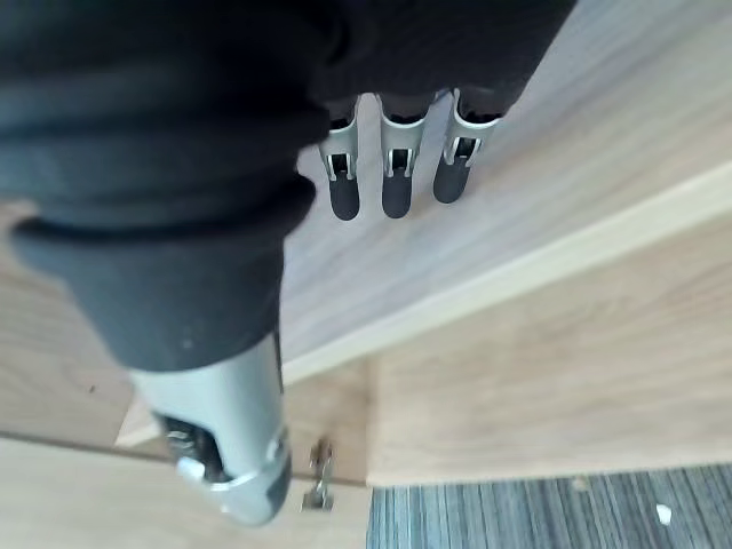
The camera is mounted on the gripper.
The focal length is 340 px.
In this image, the depth of the spot at pixel (273, 530) is roughly 19.4 in.
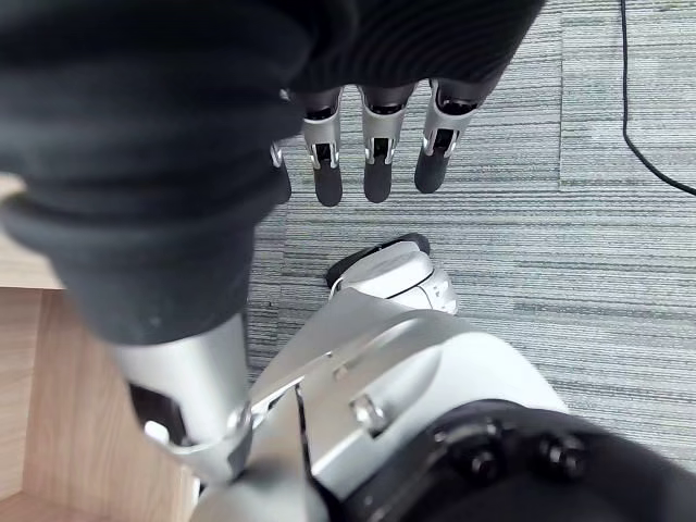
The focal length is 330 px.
In this image, the depth of the spot at pixel (638, 425) is roughly 19.1 in.
